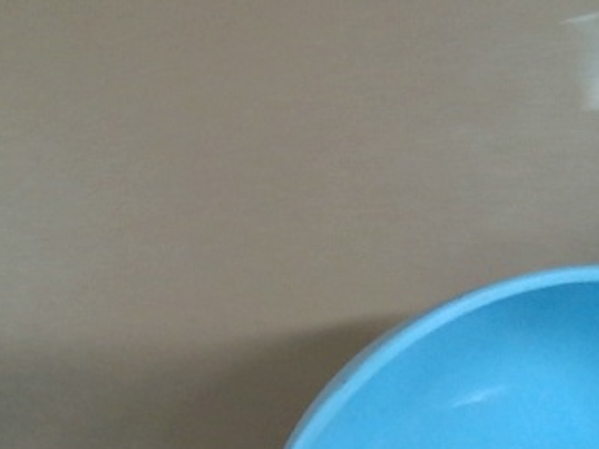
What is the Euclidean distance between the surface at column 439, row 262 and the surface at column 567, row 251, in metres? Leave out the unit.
0.040
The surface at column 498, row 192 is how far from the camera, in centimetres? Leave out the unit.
23.0
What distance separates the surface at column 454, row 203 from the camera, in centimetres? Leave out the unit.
23.0
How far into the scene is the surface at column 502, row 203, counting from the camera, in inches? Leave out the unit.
9.1
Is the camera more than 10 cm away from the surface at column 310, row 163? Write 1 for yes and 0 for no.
1
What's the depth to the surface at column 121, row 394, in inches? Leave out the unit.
9.0
